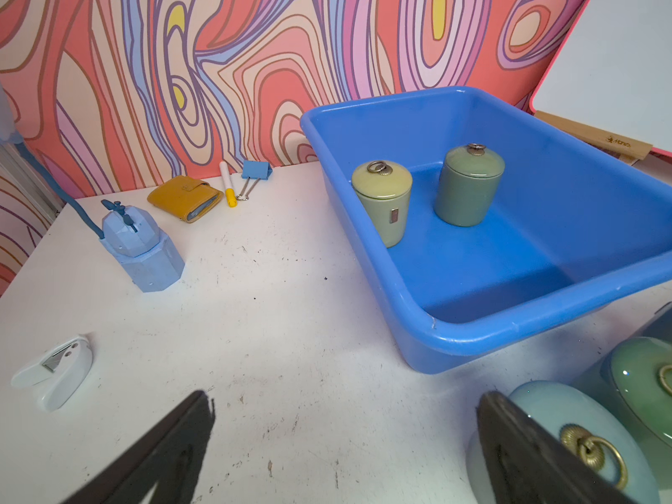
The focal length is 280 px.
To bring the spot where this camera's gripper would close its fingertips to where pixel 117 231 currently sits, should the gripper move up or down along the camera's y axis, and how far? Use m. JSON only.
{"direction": "up", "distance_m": 0.070}

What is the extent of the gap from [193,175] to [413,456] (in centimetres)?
57.7

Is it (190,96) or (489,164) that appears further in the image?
(190,96)

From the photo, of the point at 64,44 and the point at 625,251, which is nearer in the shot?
the point at 625,251

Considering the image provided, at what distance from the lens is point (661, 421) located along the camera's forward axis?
0.17 meters

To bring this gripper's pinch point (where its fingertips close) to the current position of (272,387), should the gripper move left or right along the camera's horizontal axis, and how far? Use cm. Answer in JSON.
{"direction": "left", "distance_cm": 6.5}

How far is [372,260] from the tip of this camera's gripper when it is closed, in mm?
137

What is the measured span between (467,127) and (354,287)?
34.6 centimetres

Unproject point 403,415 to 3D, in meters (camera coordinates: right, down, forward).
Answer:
(0.062, 0.141, 0.260)

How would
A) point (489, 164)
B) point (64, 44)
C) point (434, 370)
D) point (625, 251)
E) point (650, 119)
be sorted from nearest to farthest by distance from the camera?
point (434, 370)
point (625, 251)
point (489, 164)
point (64, 44)
point (650, 119)

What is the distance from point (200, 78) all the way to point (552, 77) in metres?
0.68

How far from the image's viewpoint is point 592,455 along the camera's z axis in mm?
154

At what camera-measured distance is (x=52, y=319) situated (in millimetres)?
350

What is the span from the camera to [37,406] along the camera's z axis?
28.3cm

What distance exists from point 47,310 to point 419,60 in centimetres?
69.4

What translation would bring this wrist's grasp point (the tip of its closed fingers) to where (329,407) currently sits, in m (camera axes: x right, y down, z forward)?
(-0.008, 0.089, 0.173)

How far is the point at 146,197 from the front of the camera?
1.692 ft

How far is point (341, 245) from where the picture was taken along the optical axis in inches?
16.19

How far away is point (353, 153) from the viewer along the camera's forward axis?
477 mm

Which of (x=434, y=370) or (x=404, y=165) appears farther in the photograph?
(x=404, y=165)

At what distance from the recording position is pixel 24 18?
395 millimetres

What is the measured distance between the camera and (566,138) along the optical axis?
341 millimetres

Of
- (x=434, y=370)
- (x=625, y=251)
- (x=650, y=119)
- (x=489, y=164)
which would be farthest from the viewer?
(x=650, y=119)

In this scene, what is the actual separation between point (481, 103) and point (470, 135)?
1.88 inches

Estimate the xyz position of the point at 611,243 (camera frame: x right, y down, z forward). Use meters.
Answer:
(0.311, -0.009, 0.309)

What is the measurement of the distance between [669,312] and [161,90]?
69.9 cm

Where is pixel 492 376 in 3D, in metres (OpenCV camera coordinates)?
(0.157, 0.117, 0.278)
